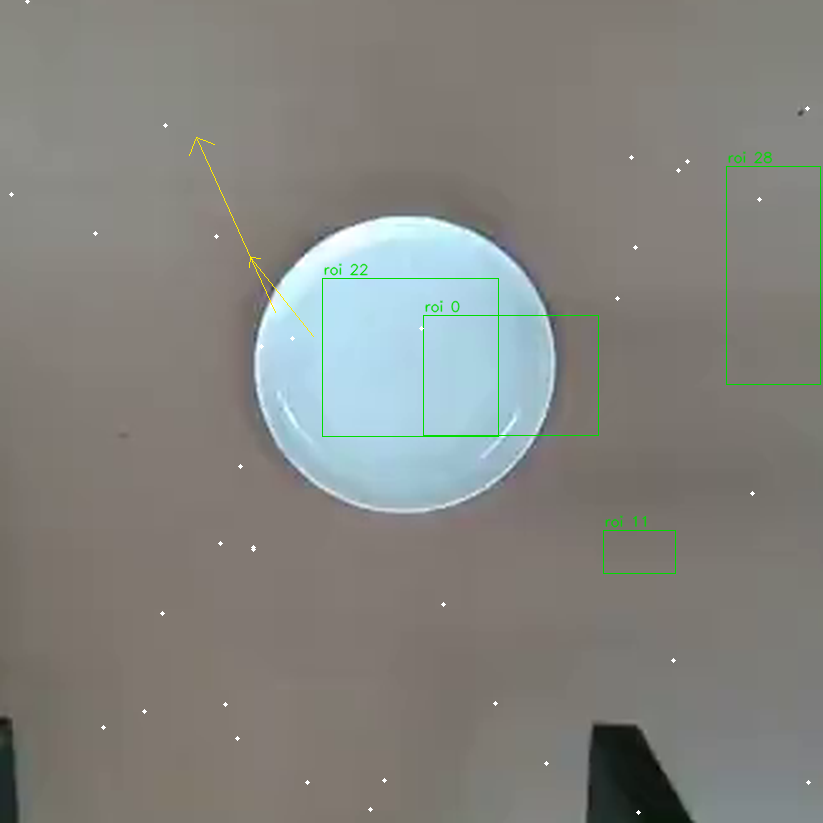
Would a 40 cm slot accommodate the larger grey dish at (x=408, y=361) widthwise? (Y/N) Y
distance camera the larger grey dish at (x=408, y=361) 61.0 cm
